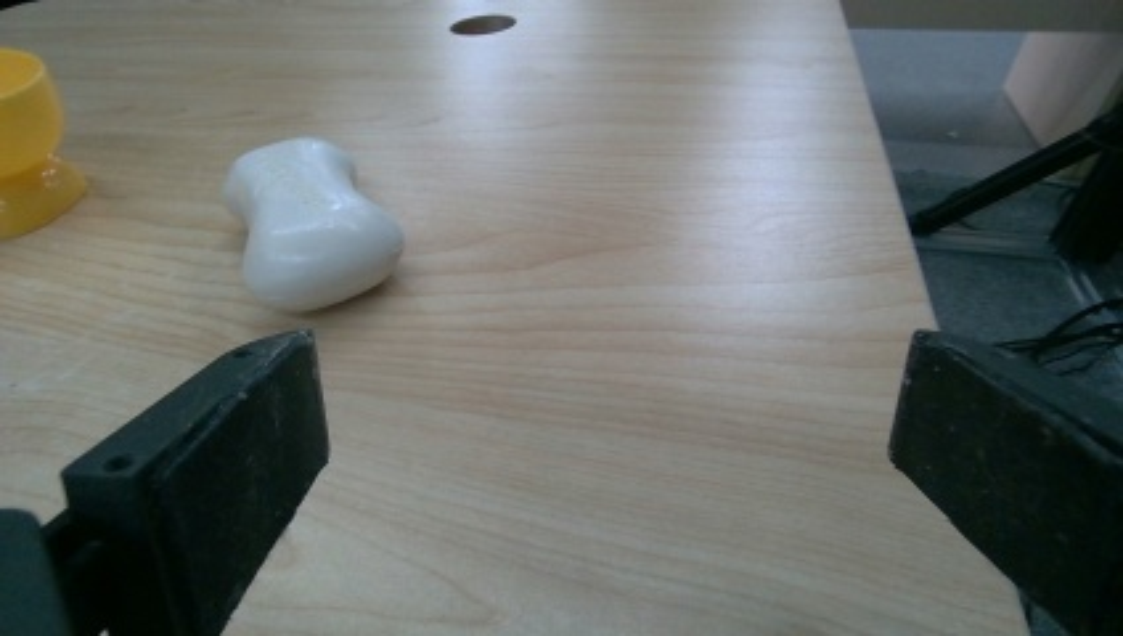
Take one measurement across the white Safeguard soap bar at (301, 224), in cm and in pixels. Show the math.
Real size ~ 4.1 cm
Endpoints: (247, 240), (372, 204)
Apparent size = sqrt((372 - 247)**2 + (240 - 204)**2) = 130 px
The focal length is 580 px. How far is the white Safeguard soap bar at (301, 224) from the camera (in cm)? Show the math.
Distance from the camera = focal length * real size / apparent size = 580 * 4.1 / 130 = 18.3 cm
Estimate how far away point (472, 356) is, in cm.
17.4
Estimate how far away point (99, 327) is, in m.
0.199
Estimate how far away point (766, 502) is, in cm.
13.2
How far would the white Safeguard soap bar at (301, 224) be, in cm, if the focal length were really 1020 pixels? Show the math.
Distance from the camera = focal length * real size / apparent size = 1020 * 4.1 / 130 = 32.2 cm
